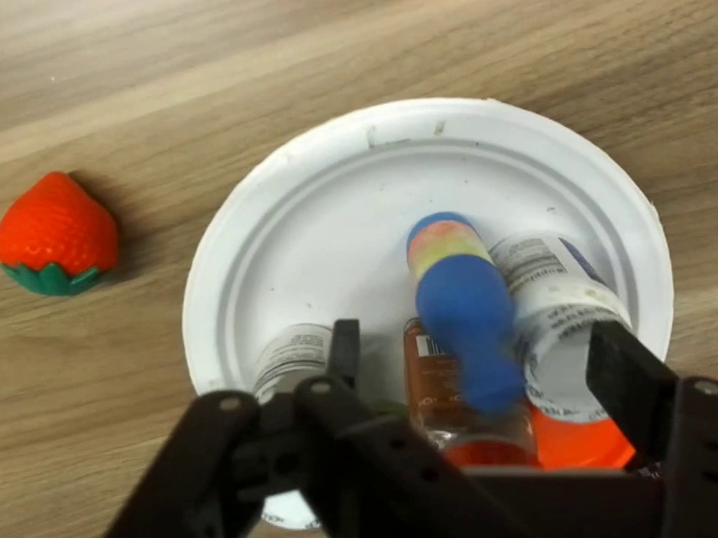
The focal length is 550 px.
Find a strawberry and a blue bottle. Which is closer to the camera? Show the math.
Strawberry: at (54, 228), depth ≈ 20.5 cm
Blue bottle: at (463, 295), depth ≈ 17.9 cm
Comparison: 17.9 < 20.5
Closer to the camera: blue bottle
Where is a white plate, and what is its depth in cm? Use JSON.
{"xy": [336, 232], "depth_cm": 24.3}
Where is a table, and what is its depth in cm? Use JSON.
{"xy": [66, 388], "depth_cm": 27.7}
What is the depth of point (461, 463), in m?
0.176
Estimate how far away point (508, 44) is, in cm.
21.6
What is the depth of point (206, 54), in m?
0.216
